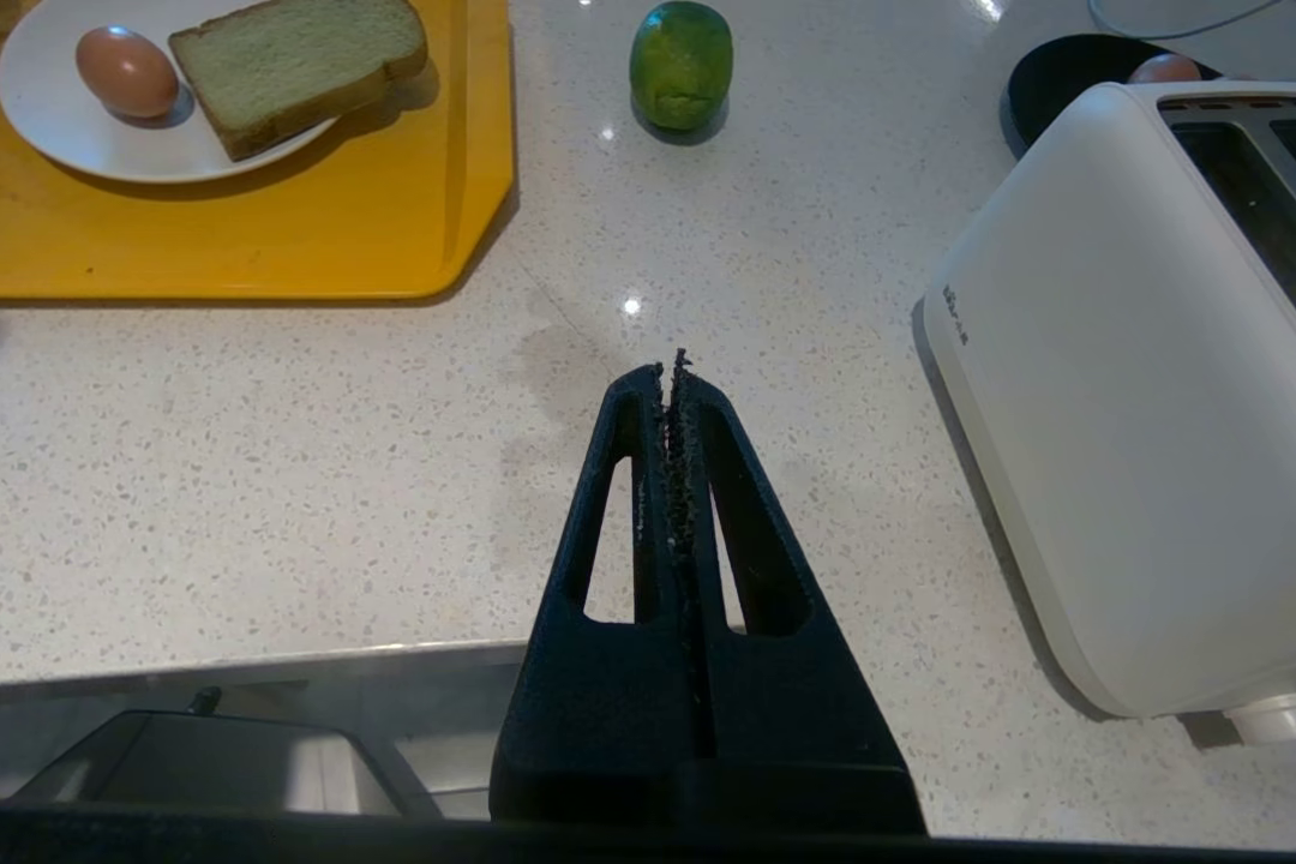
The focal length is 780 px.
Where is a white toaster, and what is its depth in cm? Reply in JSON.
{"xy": [1125, 396], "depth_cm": 28.4}
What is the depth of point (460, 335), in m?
0.396
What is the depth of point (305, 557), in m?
0.333
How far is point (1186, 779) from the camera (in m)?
0.328
